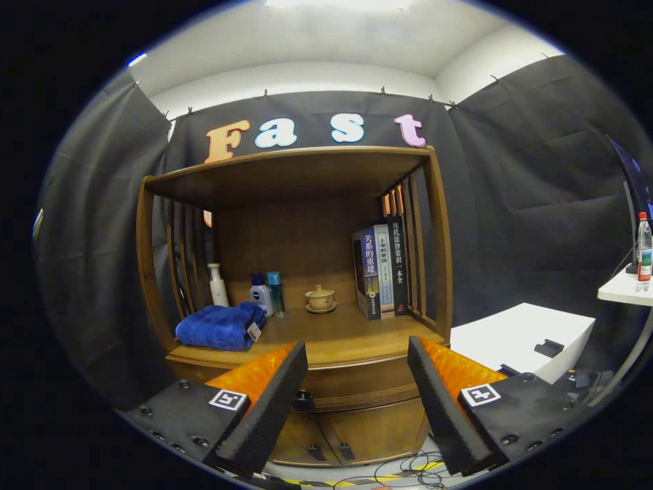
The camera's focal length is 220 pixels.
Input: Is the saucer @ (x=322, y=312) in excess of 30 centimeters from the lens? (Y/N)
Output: Y
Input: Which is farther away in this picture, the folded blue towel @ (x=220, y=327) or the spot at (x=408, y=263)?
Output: The spot at (x=408, y=263)
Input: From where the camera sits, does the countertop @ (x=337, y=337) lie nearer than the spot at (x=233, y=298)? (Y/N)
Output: Y
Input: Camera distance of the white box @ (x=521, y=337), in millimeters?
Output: 415 millimeters
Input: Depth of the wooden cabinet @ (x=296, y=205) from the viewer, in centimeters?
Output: 72.4 centimeters
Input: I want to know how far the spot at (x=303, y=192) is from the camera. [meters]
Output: 0.609 meters
